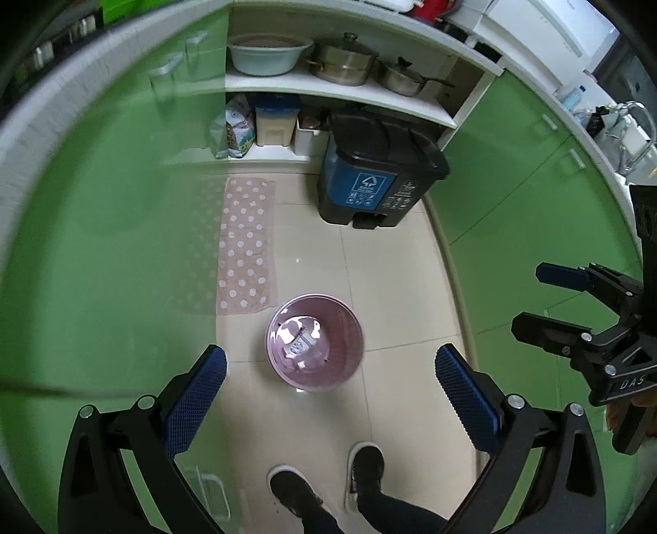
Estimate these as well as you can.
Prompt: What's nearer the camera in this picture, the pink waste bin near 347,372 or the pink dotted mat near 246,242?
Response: the pink waste bin

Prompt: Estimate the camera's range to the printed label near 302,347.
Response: 67.9 cm

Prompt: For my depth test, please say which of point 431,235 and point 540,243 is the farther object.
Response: point 431,235

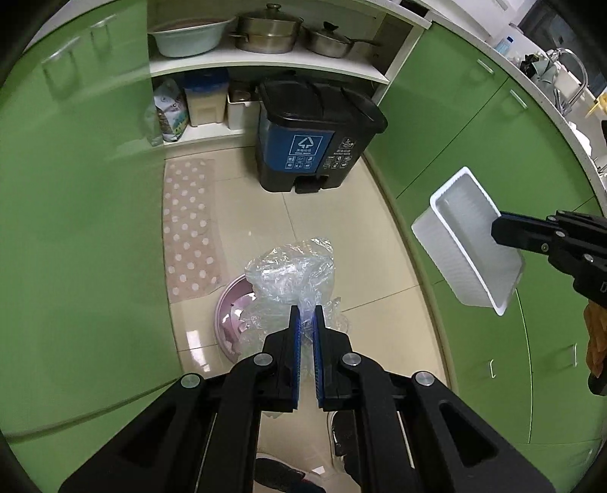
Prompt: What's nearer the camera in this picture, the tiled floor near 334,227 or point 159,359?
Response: point 159,359

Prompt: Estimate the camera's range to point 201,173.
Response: 83.0 cm

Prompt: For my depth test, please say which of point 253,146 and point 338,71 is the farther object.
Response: point 253,146

